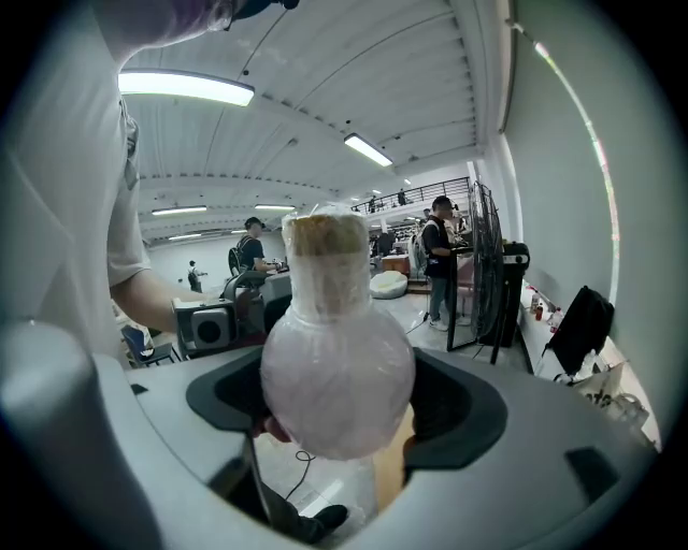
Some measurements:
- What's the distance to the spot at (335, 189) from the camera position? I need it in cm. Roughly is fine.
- 480 cm.
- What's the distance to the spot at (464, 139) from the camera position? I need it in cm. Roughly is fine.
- 219 cm.
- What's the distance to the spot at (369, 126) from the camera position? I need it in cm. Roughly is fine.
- 199 cm.
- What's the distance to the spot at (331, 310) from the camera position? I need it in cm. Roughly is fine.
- 8 cm.
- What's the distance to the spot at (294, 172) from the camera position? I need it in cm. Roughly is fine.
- 322 cm.
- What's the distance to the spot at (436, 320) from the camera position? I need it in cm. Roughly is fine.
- 206 cm.
